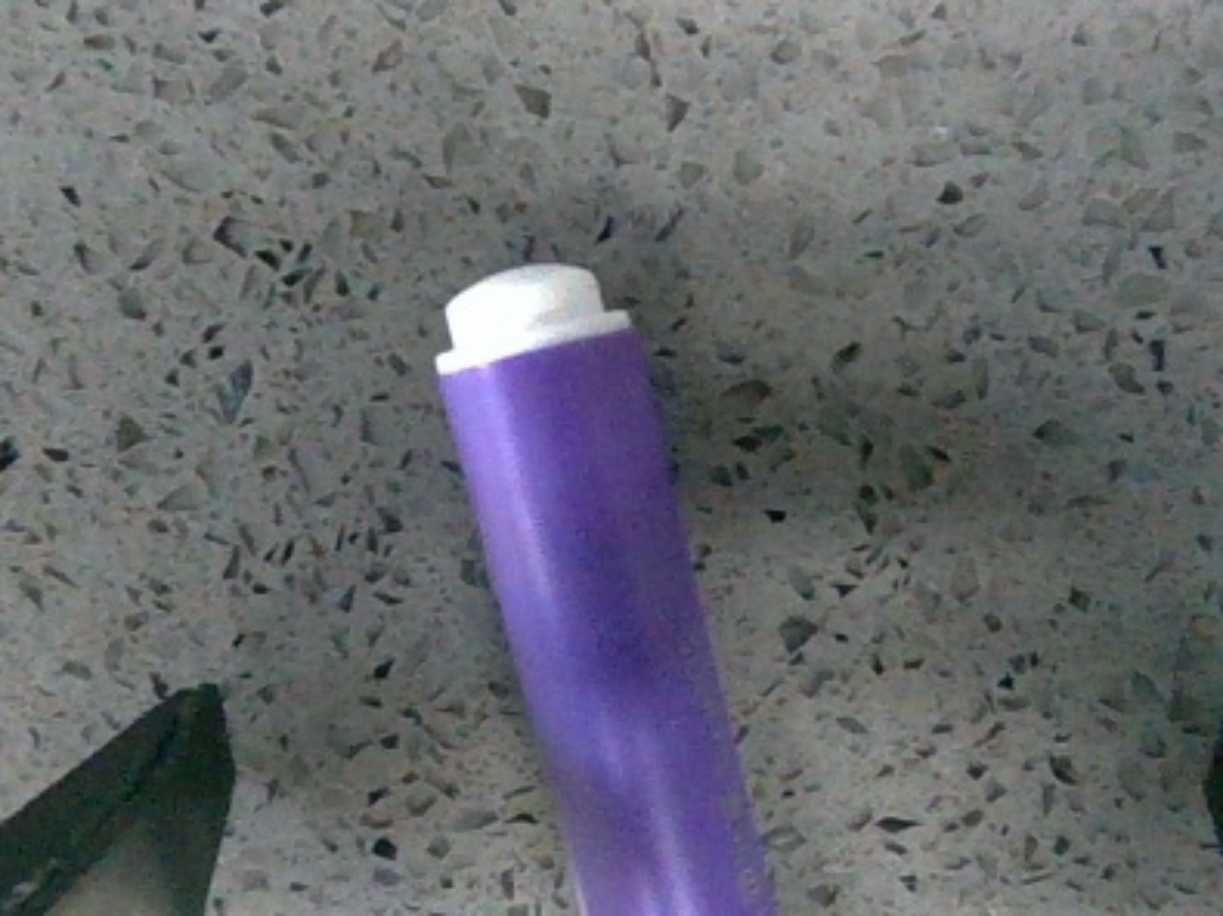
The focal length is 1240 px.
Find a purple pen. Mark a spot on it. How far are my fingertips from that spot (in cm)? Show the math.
Where the fingertips would meet: pixel (709, 739), depth ≈ 10.2 cm
Purple pen: pixel (549, 397), depth ≈ 8.8 cm
Forward = object depth - fingertip depth = 8.8 - 10.2 = -1.4 cm
Right of the fingertips ≈ -1.3 cm
Down from the fingertips ≈ -2.7 cm
Distance = √(forward² + right² + down²) = √((-1.4)² + (-1.3)² + (-2.7)²) = 3.3 cm
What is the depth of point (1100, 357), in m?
0.101
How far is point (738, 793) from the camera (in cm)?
9.7
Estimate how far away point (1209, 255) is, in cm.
10.0
